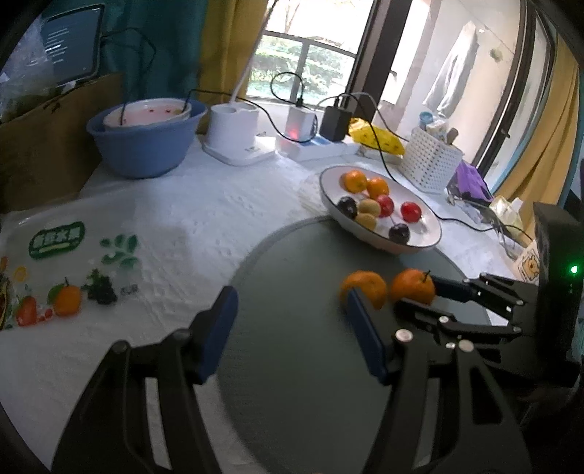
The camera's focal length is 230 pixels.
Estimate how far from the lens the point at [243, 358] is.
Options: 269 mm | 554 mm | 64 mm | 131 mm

131 mm

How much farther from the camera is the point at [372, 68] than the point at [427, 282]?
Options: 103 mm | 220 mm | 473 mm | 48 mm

220 mm

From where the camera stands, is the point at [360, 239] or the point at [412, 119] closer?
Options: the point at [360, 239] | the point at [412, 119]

the point at [360, 239]

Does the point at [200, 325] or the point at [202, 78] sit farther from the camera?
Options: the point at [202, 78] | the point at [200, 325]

the point at [202, 78]

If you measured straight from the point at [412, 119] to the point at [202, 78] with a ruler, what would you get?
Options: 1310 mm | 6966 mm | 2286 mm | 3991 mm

2286 mm

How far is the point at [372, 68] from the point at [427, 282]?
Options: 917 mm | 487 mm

487 mm

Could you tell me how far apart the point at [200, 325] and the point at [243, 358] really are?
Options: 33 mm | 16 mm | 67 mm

67 mm

